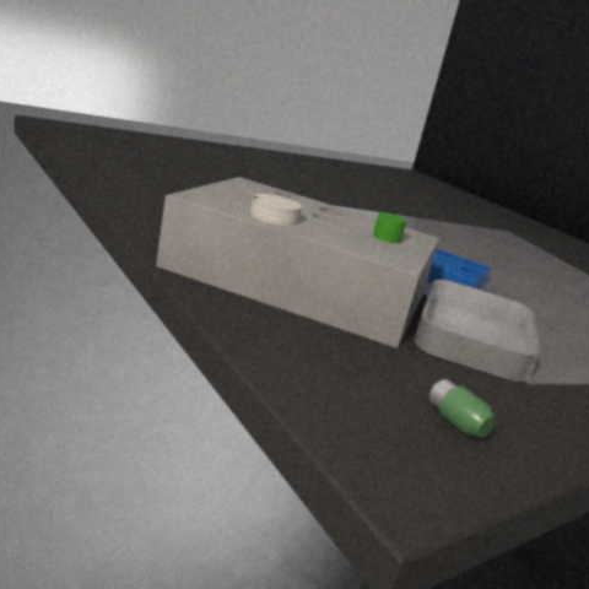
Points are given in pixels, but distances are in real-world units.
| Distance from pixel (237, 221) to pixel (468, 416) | 22.1 centimeters |
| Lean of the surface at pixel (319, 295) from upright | 0 degrees |
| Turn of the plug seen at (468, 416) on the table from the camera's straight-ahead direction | 38 degrees |
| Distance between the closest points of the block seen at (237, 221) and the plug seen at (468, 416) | 7.2 centimeters |
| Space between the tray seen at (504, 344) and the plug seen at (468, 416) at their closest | 6.7 centimeters |
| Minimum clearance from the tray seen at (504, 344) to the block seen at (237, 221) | 0.7 centimeters |
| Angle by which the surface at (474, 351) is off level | 90 degrees |
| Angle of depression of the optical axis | 21 degrees |
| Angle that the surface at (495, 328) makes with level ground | 0 degrees |
